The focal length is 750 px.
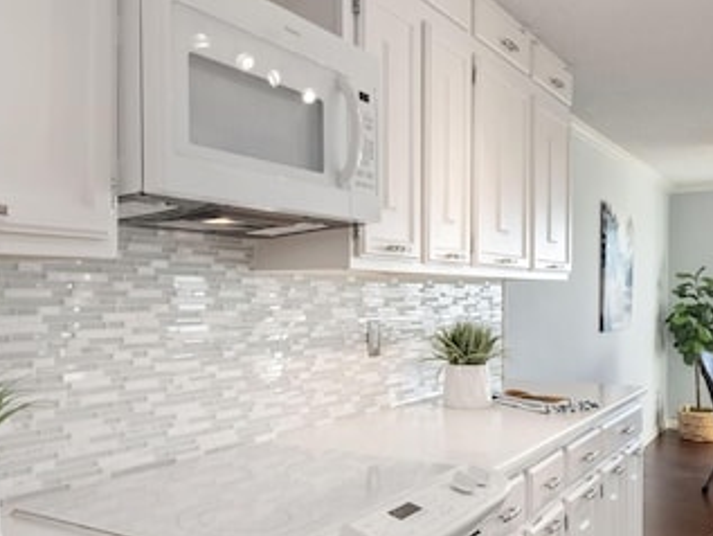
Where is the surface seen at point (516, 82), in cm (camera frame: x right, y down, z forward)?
(58, -68, 284)

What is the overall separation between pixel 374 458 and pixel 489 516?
0.96ft

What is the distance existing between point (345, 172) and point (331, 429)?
0.87m

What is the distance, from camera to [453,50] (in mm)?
2347

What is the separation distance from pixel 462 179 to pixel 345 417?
2.72 ft

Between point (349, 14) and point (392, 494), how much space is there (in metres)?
1.12

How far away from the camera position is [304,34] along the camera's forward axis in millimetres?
1505

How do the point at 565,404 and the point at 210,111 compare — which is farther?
the point at 565,404

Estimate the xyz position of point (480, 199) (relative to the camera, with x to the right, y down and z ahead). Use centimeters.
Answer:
(40, -22, 249)

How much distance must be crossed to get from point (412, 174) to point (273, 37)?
0.76m

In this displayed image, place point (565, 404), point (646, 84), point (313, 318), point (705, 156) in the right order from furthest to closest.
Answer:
point (705, 156)
point (646, 84)
point (565, 404)
point (313, 318)

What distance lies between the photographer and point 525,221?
2899 millimetres

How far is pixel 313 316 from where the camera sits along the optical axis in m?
2.20

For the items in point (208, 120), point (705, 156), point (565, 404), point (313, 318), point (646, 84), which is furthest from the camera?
point (705, 156)

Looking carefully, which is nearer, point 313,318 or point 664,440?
point 313,318

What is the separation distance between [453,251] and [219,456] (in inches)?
38.0

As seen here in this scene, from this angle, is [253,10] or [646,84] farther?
[646,84]

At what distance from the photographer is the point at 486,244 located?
2541 millimetres

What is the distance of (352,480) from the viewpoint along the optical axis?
5.05 feet

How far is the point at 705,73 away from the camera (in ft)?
12.1

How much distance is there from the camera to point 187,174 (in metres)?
1.23

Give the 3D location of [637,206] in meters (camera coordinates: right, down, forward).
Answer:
(2.31, -0.50, 6.39)

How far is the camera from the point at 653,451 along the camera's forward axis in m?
6.21
